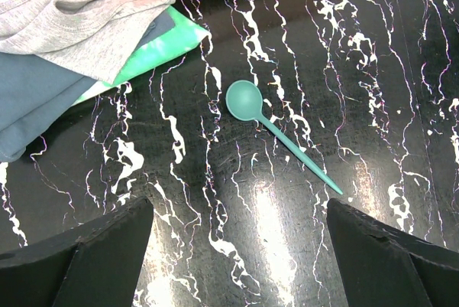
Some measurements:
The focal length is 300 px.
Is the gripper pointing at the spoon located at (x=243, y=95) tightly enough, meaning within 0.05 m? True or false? False.
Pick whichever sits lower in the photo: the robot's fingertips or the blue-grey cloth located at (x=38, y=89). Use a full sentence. In the photo, the robot's fingertips appear lower than the blue-grey cloth located at (x=38, y=89).
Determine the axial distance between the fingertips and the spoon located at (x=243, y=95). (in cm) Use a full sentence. Only counting the approach direction, the spoon located at (x=243, y=95) is forward of the fingertip plane by 18.9 cm.
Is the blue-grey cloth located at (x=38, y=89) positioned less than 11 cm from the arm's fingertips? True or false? False.
